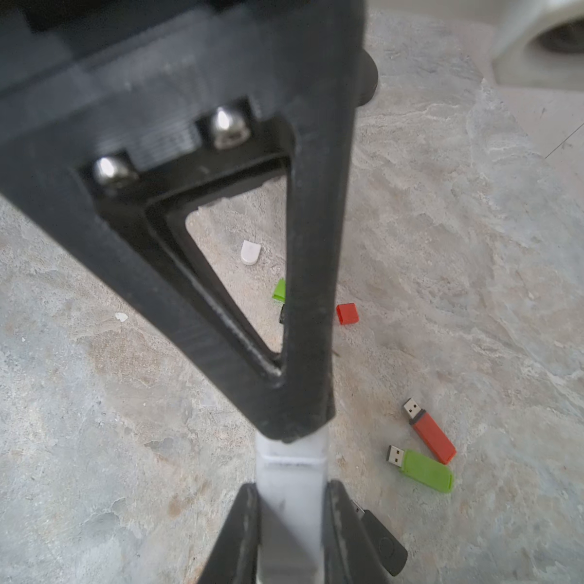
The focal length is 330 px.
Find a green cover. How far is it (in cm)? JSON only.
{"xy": [421, 467], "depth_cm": 26.2}
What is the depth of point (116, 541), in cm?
21.0
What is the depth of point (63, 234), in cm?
6.0
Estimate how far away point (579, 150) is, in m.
0.413
